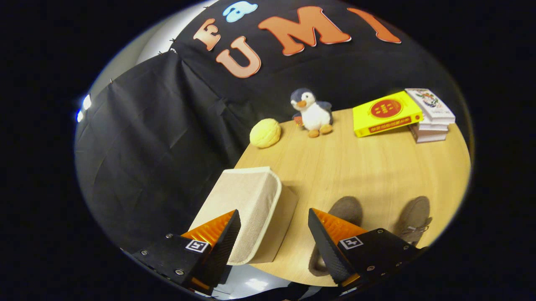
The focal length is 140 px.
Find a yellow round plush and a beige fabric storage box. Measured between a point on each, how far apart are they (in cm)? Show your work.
Yellow round plush: pixel (265, 133), depth ~ 66.6 cm
Beige fabric storage box: pixel (246, 204), depth ~ 26.3 cm
Offset in the image plane ~ 24.5 cm
Depth offset = 66.6 - 26.3 = 40.3 cm
Total distance = sqrt(offset in the image plane**2 + depth offset**2) = sqrt(24.5**2 + 40.3**2) = 47.2 cm
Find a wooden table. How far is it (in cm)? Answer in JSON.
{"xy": [368, 167], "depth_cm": 33.6}
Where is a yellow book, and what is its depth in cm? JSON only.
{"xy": [385, 113], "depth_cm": 32.5}
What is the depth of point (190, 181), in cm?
85.3
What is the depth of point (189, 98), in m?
0.863
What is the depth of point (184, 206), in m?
0.784
